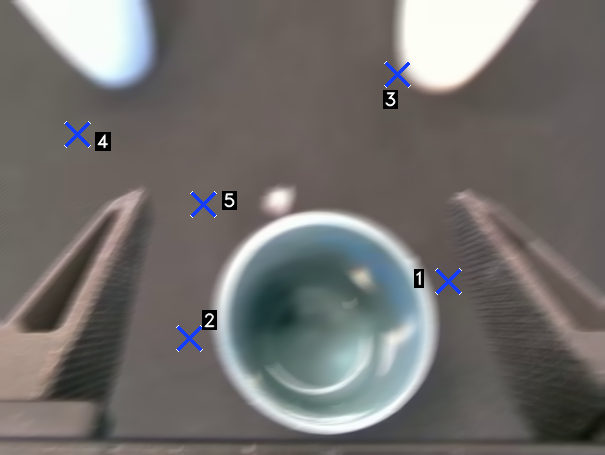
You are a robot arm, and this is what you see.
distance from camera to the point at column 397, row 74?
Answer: 29.5cm
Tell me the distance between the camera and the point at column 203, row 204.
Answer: 25.9cm
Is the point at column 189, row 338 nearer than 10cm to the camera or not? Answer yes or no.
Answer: No
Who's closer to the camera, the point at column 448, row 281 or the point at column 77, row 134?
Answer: The point at column 448, row 281
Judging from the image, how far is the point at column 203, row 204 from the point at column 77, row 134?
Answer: 11.8cm
